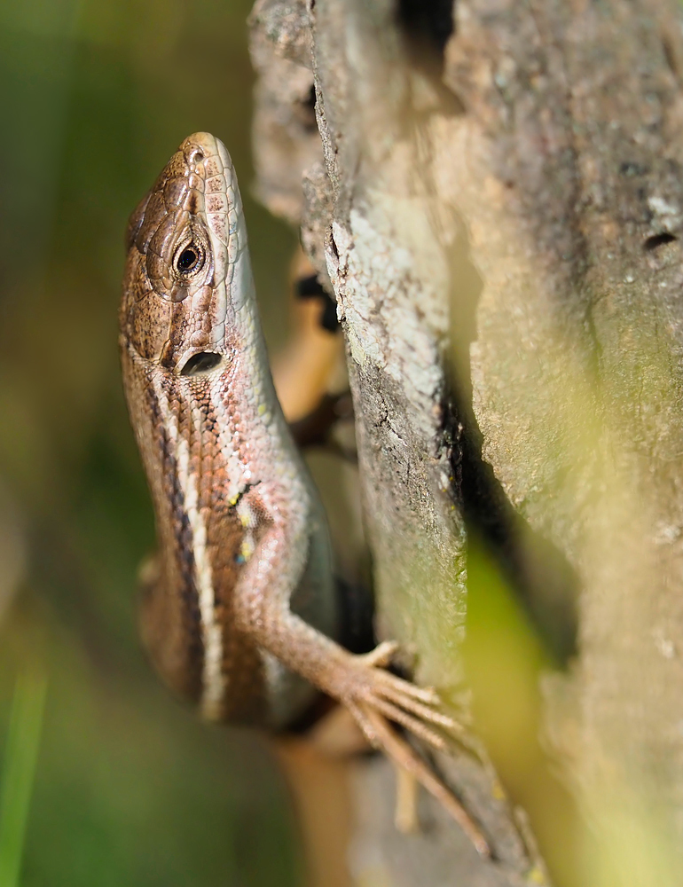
the lizard at (236, 489) depth from viewpoint: 62 millimeters.
